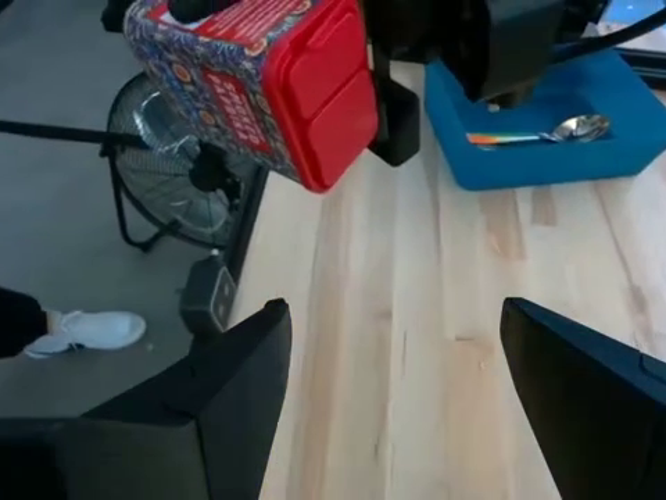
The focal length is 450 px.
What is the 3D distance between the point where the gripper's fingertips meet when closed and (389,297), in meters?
0.308

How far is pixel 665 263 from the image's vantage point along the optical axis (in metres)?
0.439

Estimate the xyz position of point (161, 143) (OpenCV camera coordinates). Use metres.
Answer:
(-0.444, -0.277, 1.207)

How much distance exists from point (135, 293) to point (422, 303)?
3.799 ft

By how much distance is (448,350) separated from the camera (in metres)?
0.383

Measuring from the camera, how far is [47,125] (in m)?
1.784

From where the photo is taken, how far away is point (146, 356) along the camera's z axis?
1.248 metres

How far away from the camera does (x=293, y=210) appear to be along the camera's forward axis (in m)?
0.472

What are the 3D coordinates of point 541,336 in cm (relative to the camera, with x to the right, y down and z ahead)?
(4.4, 1.8, 9.2)

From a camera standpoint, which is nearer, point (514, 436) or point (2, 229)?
point (514, 436)

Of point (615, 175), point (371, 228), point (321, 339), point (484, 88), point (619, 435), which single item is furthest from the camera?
point (615, 175)

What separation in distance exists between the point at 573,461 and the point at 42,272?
5.253 feet

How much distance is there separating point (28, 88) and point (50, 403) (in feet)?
4.584

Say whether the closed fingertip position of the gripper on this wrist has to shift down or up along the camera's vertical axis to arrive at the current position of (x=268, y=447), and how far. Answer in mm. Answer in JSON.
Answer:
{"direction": "down", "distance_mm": 21}

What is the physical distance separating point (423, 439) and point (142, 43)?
31.0cm

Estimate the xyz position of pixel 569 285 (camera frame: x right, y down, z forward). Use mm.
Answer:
(229, 34, 422)

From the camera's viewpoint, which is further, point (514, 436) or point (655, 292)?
point (655, 292)

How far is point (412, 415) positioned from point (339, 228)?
0.640ft

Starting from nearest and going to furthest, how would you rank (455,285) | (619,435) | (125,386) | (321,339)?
(619,435)
(321,339)
(455,285)
(125,386)

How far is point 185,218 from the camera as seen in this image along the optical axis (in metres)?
1.340

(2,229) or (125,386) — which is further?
(2,229)

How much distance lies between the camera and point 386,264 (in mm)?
434

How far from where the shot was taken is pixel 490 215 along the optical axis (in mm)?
472

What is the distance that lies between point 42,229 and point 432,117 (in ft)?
4.648

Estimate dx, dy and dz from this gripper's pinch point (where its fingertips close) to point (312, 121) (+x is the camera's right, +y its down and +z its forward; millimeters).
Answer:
(-25, -64, 53)

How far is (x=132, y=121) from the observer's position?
120.6cm

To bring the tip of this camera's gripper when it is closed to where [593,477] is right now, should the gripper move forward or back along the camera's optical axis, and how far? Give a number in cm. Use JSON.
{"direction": "back", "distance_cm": 3.2}
